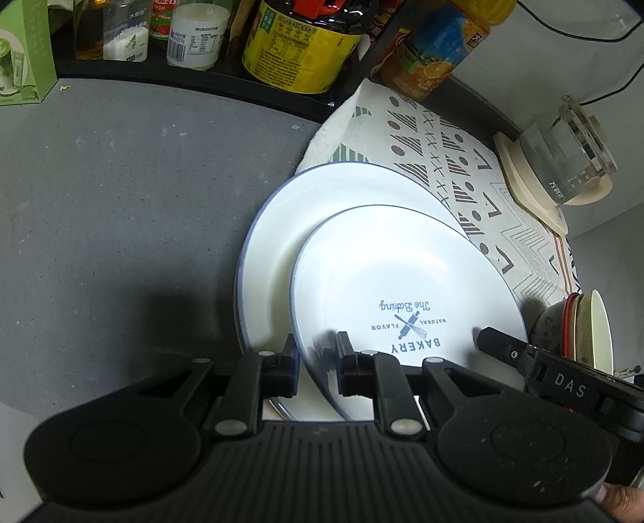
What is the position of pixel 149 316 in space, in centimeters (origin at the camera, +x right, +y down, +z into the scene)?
(-10.8, 3.0, 16.9)

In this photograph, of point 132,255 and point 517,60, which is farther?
point 517,60

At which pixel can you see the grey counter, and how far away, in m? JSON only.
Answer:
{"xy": [120, 201], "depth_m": 0.180}

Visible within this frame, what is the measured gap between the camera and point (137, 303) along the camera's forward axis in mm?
168

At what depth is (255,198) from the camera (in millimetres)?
223

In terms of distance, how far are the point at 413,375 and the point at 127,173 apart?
22.9cm

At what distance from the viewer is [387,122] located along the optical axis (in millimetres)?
321

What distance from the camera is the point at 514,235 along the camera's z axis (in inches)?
14.49

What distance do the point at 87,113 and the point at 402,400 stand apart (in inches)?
12.18

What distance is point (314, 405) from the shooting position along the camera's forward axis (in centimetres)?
14.2

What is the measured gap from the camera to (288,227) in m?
0.175

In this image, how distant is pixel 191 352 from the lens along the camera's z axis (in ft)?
0.568

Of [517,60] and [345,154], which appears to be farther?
[517,60]

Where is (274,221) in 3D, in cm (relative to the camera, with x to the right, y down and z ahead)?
(-2.6, -2.8, 17.0)

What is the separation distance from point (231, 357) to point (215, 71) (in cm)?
26.2

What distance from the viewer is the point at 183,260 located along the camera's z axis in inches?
7.41

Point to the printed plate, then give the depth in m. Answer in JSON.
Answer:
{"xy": [406, 281], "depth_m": 0.204}

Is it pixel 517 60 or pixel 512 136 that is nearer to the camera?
pixel 517 60

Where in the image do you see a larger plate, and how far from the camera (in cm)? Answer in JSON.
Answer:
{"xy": [322, 209], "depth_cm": 19.0}

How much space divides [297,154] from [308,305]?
0.493 feet
